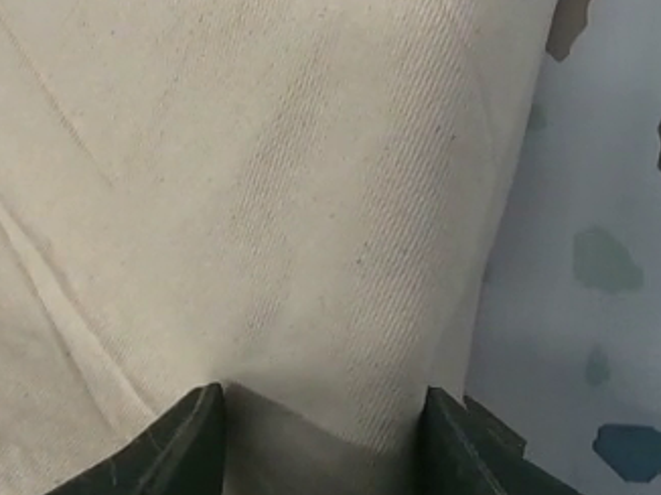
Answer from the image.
Aligning the TCP with the cloth located at [144, 100] requires a shift to the left.
Measured from the camera, the cloth located at [144, 100] is fourteen centimetres away.
